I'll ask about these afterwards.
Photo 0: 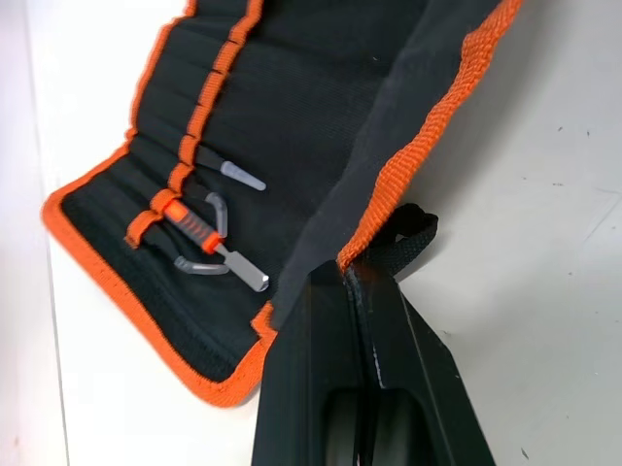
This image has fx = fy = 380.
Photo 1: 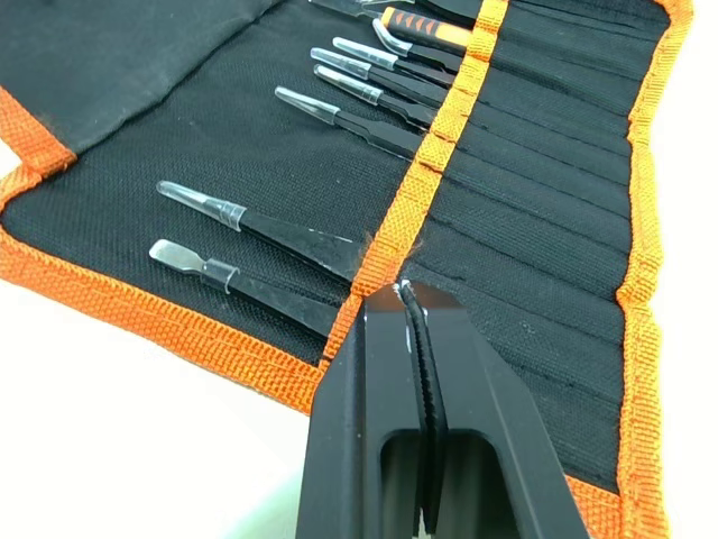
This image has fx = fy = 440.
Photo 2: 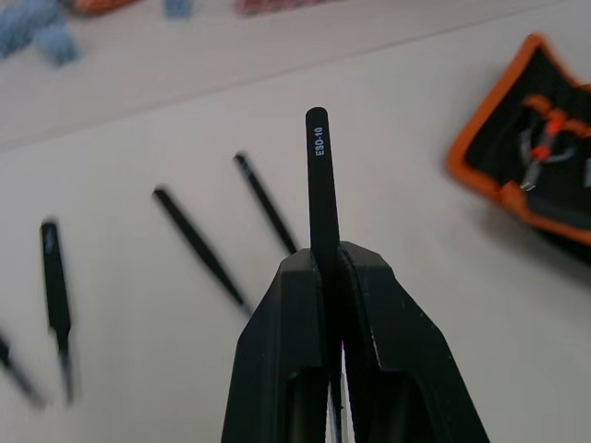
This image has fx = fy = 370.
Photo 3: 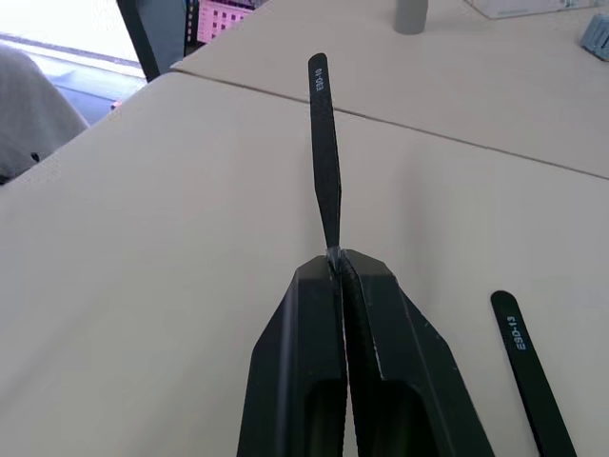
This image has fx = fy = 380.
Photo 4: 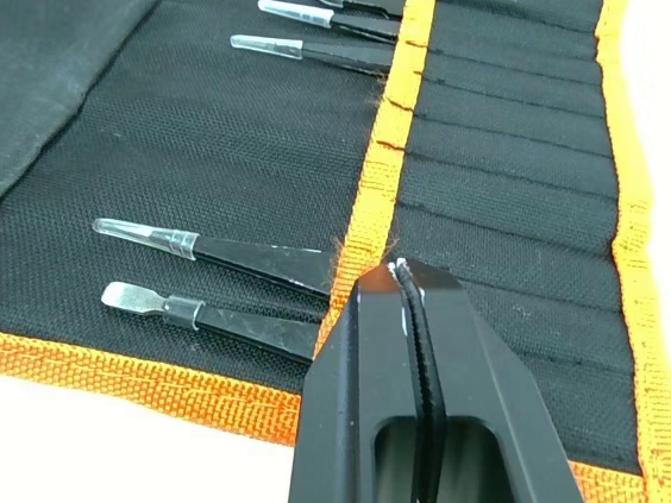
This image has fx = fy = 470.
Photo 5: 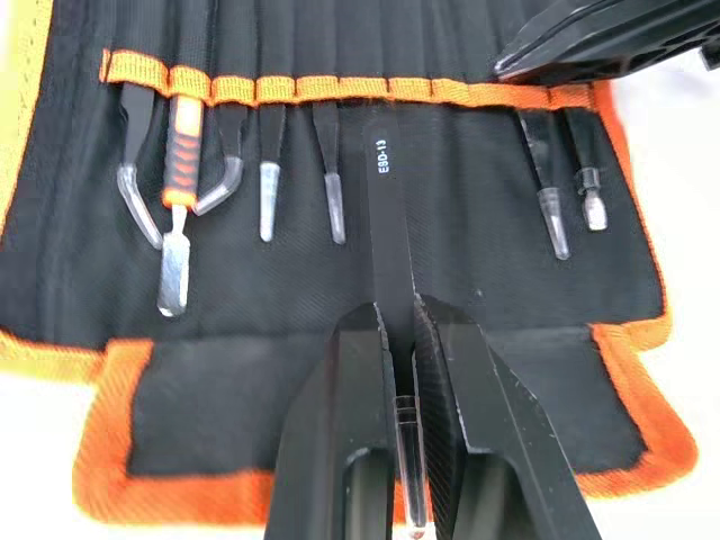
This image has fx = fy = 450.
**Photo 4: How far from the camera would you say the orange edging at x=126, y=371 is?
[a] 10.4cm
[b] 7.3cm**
a

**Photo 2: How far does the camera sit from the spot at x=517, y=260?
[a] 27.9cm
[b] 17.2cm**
b

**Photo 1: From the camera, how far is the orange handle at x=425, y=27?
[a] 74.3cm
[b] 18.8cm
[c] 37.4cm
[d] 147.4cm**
b

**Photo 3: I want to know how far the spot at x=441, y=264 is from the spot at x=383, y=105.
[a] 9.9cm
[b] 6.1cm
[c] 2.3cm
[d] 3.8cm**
a

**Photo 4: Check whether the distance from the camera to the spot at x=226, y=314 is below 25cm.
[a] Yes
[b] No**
a

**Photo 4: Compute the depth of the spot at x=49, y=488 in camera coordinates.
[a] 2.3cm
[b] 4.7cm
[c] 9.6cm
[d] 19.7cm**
c

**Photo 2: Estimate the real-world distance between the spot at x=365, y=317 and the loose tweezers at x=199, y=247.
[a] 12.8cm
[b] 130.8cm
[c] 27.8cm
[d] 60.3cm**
a

